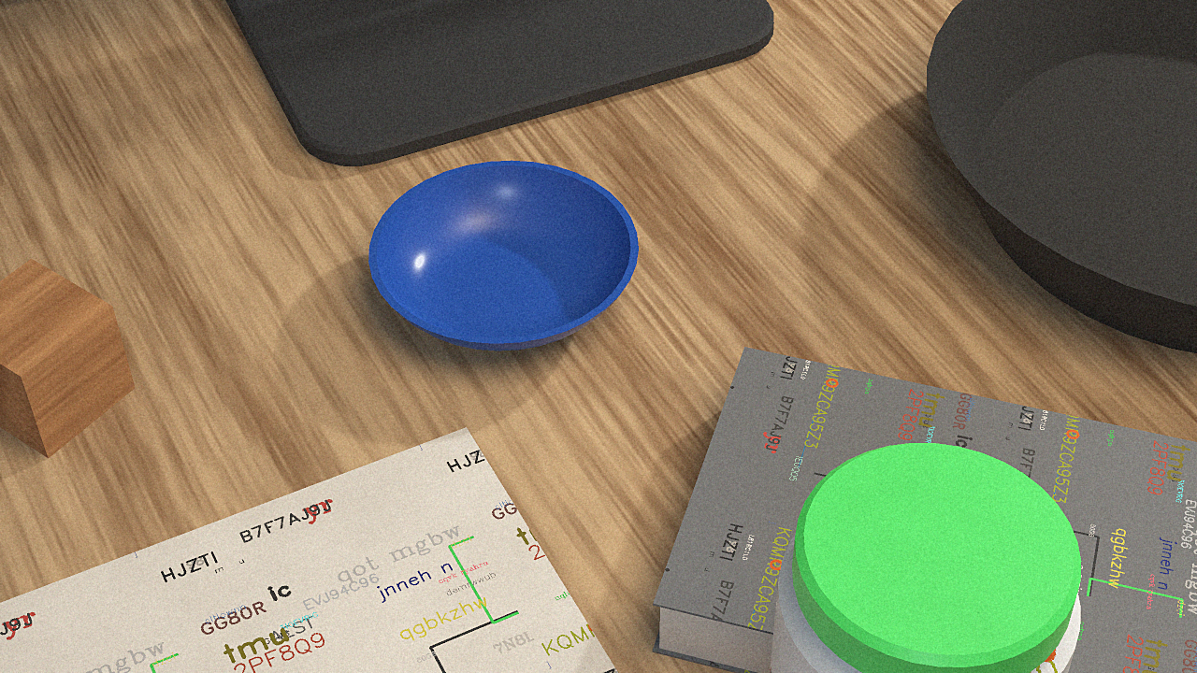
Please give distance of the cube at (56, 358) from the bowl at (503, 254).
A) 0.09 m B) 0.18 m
B
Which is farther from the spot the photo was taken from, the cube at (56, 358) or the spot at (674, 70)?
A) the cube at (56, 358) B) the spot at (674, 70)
B
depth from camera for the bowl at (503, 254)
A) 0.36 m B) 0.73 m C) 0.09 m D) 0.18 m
B
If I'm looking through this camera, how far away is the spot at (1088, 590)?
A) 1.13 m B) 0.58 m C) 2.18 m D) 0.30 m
B
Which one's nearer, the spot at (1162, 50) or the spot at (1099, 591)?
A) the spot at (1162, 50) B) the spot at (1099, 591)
B
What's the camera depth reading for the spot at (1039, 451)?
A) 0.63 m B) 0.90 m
A
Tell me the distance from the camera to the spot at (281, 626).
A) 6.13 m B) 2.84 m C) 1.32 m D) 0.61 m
D
